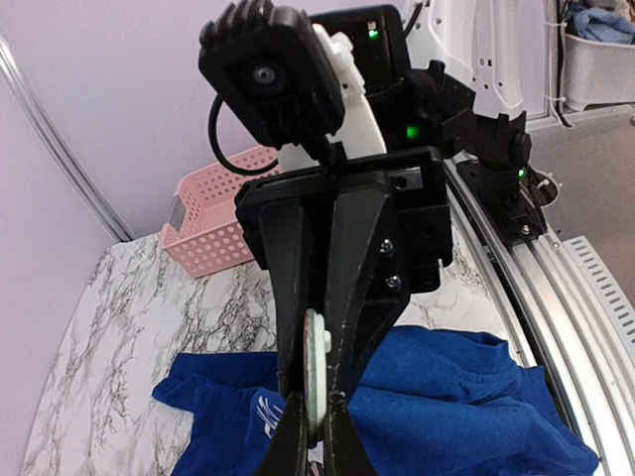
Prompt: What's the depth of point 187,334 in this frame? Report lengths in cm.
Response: 43 centimeters.

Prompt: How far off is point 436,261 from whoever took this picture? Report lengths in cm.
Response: 15 centimeters.

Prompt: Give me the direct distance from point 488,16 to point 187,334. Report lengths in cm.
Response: 54 centimeters.

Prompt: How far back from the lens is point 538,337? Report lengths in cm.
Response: 30 centimeters.

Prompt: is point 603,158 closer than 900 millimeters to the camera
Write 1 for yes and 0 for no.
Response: 1

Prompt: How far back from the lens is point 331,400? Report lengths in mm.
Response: 86 millimeters.

